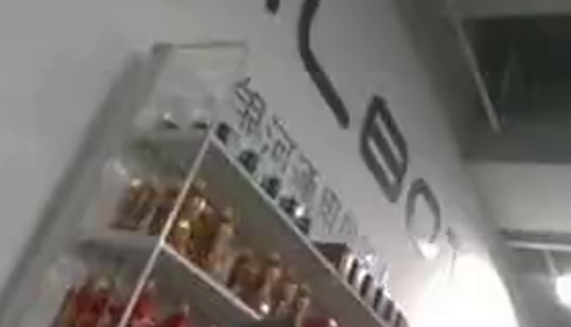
estimated depth of the surface at (x=510, y=84)	5.15 metres
estimated depth of the surface at (x=267, y=203)	2.21 metres
estimated depth of the surface at (x=529, y=297)	7.20 metres
estimated depth of the surface at (x=414, y=297)	4.31 metres
estimated depth of the surface at (x=518, y=33)	4.93 metres
